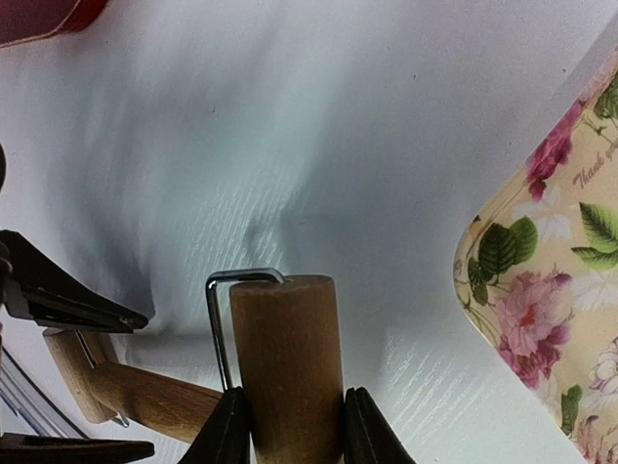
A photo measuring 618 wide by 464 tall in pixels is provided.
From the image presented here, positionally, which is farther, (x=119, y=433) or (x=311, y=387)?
(x=119, y=433)

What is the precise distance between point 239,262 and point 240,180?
0.105 feet

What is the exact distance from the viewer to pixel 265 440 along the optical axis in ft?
0.259

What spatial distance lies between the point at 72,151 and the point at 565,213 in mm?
223

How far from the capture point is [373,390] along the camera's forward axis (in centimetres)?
12.5

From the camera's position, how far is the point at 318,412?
0.262ft

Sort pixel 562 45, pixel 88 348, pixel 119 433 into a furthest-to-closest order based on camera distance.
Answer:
pixel 119 433 → pixel 88 348 → pixel 562 45

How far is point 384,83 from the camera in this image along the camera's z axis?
0.103m

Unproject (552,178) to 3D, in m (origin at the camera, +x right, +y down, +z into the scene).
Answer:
(0.081, -0.018, 0.091)

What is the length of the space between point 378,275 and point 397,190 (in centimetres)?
3.0

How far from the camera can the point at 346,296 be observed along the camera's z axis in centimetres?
12.1

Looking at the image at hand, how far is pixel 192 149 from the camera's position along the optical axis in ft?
0.414

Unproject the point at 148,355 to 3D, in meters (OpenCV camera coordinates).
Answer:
(-0.085, 0.066, 0.157)

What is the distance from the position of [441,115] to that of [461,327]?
74mm

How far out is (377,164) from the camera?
10.9cm

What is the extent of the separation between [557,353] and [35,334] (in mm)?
328

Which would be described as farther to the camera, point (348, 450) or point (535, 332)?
point (535, 332)

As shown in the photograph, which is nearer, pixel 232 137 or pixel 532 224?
pixel 532 224

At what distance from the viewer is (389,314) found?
4.63 inches

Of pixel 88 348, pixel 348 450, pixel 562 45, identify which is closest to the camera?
pixel 348 450

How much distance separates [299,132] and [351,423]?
3.62 inches

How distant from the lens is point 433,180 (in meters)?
0.104

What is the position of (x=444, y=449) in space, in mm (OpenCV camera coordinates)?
(62, 98, 122)
